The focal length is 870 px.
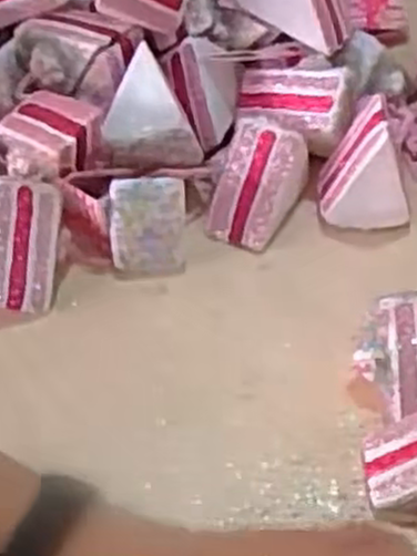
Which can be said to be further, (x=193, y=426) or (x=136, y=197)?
(x=136, y=197)

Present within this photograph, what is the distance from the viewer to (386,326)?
21.70 inches

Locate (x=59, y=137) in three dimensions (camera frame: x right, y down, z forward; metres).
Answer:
(-0.107, -0.100, 0.635)

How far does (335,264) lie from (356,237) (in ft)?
0.125

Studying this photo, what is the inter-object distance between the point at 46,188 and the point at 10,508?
0.318m

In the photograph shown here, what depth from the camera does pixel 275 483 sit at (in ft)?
1.749

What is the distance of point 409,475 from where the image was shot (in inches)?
19.83

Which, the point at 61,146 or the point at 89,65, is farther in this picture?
the point at 89,65

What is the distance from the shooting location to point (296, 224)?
0.692 metres

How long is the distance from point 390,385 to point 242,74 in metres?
0.301

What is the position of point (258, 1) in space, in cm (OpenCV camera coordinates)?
(4.0, -22.1, 72.8)

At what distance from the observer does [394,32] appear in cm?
79.9

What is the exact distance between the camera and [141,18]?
2.343 feet

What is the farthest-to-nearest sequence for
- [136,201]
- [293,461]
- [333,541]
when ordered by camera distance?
[136,201] > [293,461] > [333,541]

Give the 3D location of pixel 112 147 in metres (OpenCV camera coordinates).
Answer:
(-0.075, -0.100, 0.687)

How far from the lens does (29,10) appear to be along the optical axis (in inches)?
30.25

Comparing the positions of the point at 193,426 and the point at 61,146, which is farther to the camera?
the point at 61,146

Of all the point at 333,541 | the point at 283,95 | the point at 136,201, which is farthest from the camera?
the point at 283,95

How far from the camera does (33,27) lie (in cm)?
74.6

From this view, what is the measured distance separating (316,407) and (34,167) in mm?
279

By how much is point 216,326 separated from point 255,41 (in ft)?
0.849

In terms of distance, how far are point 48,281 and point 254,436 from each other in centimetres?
19.8

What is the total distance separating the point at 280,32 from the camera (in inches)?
28.77
